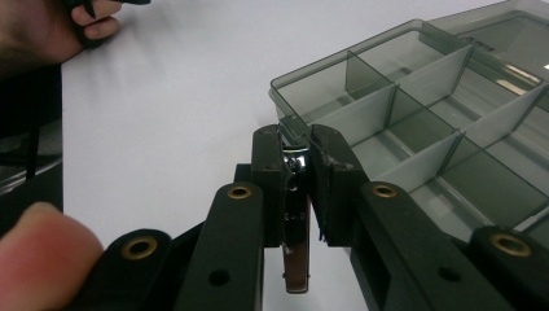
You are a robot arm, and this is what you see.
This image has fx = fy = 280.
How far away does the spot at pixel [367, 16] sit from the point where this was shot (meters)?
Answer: 0.291 m
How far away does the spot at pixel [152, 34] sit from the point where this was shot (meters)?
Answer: 0.344 m
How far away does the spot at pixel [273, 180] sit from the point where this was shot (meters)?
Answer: 0.081 m
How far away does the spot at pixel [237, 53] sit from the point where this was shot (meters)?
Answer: 0.287 m
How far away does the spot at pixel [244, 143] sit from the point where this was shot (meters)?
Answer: 0.215 m
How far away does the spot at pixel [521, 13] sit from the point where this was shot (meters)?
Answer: 0.252 m
